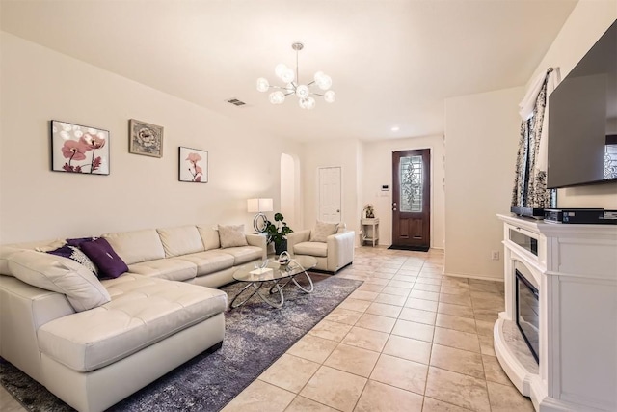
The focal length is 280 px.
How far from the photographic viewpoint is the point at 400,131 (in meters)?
5.98

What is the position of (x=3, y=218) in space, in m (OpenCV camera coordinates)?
(-2.65, 0.11, 2.44)

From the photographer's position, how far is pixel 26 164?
8.47 ft

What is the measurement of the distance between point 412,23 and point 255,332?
9.53 feet

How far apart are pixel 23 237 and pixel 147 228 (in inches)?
46.8

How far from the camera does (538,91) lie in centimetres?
268

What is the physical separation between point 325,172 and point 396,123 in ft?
7.08

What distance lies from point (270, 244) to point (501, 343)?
4185mm

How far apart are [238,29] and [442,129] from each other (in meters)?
4.86

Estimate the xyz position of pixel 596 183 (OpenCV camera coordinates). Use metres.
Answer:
(1.73, -0.13, 1.68)

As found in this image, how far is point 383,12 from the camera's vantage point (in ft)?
7.11

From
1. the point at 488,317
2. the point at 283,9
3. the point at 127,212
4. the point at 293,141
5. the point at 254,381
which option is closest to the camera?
the point at 254,381

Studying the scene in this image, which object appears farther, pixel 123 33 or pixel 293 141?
pixel 293 141

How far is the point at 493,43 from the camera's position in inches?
104

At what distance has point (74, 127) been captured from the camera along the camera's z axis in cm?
289

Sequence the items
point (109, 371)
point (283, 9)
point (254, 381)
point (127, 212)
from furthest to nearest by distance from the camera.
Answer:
point (127, 212), point (283, 9), point (254, 381), point (109, 371)

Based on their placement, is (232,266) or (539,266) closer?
(539,266)

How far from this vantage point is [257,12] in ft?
7.12

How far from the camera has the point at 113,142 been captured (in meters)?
3.27

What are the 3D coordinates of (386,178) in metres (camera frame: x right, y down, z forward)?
(1.92, -0.69, 6.95)

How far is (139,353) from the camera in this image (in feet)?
5.28

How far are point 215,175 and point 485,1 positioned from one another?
3953 mm
